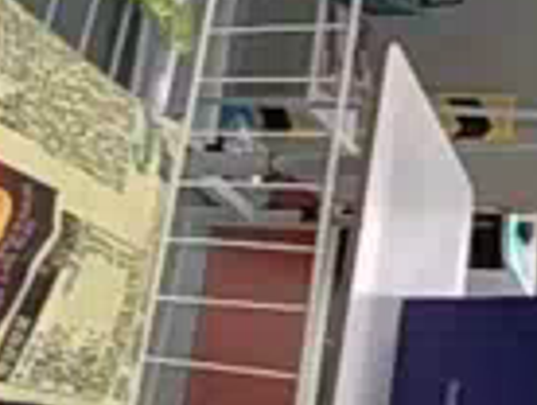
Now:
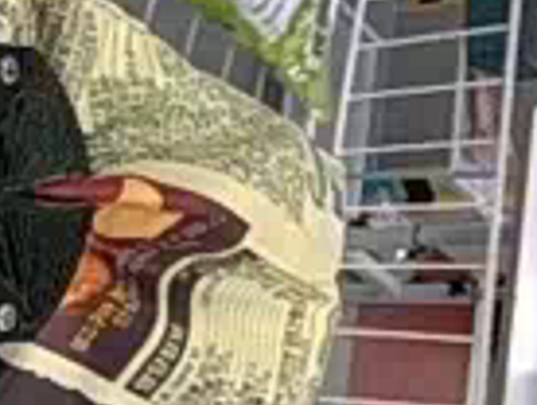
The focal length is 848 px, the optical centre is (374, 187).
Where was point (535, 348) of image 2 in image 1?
[378, 272]
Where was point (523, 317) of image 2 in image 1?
[368, 244]
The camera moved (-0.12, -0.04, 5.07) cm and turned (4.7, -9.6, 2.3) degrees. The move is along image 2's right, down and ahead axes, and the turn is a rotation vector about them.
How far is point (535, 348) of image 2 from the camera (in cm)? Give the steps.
Match in image 1: (378, 272)
Lens distortion: small
Without the rotation = (378, 272) rotated by (-4.7, 9.6, -2.3) degrees = (527, 342)
Disparity in x = 527 − 535 = -8 px, too small to triangulate
Depth by eye ≈ 109.9 cm
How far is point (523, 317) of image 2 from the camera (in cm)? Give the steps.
Match in image 1: (368, 244)
Lens distortion: small
Without the rotation = (368, 244) rotated by (-4.7, 9.6, -2.3) degrees = (516, 313)
Disparity in x = 516 − 523 = -7 px, too small to triangulate
Depth by eye ≈ 107.2 cm
